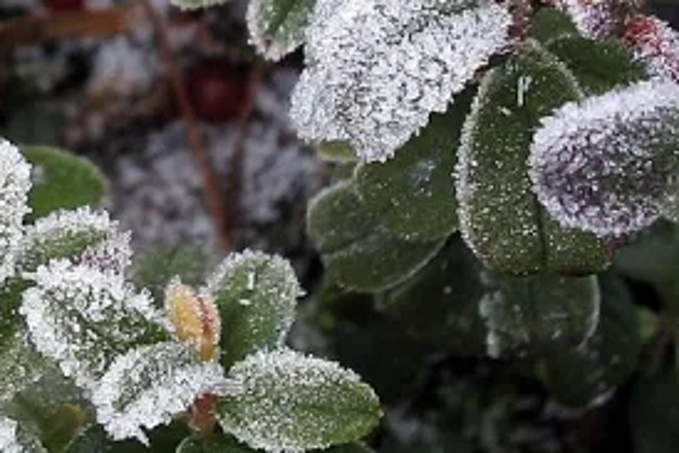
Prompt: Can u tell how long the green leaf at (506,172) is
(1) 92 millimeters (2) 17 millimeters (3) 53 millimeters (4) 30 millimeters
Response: 2

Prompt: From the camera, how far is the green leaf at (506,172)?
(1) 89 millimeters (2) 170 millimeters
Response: 2

